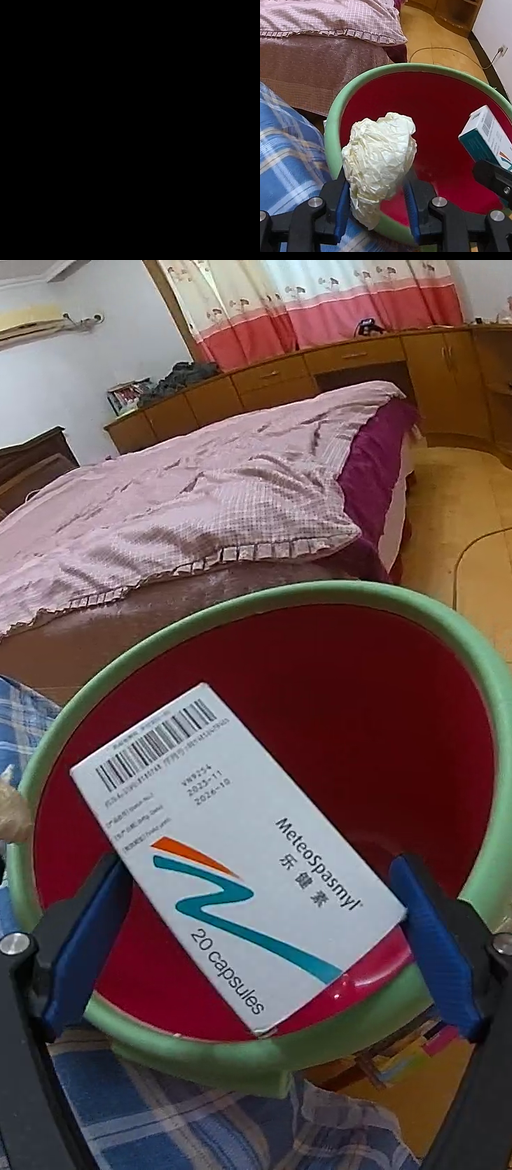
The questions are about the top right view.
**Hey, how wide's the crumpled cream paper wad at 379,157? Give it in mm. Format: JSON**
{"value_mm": 36}

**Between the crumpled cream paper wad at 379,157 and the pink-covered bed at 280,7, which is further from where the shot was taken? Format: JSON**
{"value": "pink-covered bed"}

